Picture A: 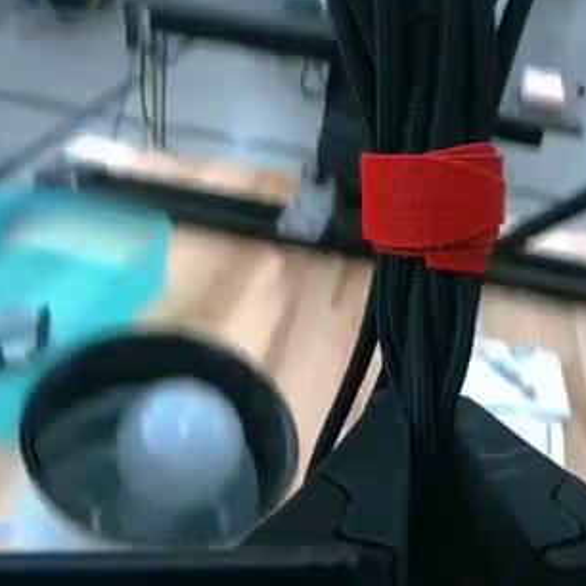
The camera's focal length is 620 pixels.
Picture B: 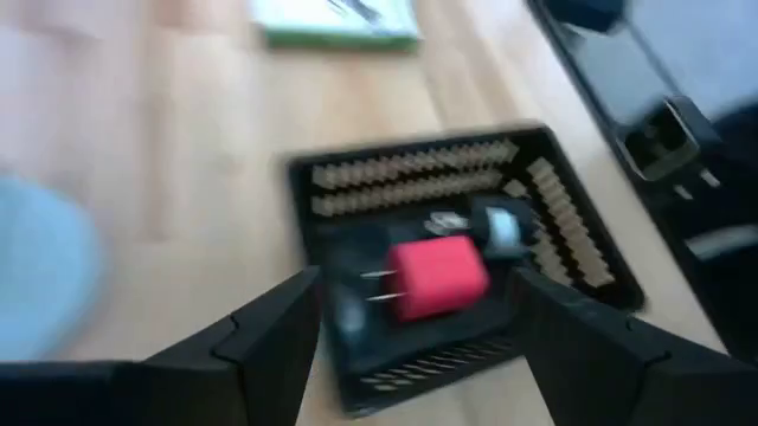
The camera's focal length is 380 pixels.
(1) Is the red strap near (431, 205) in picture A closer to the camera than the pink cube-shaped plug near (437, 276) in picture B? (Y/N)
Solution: Y
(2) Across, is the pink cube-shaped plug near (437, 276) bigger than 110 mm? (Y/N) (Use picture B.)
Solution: N
